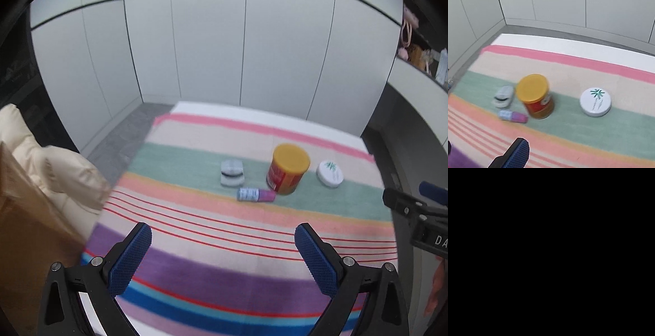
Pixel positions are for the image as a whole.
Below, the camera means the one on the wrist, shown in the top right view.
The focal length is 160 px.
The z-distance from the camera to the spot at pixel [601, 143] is 24.1 centimetres.
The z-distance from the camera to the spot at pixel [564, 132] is 26.8 centimetres.
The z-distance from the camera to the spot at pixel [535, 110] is 27.3 centimetres.
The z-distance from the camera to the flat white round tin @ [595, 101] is 27.6 centimetres.
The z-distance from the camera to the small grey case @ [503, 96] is 32.6 centimetres.
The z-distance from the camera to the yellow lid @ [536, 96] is 25.3 centimetres.
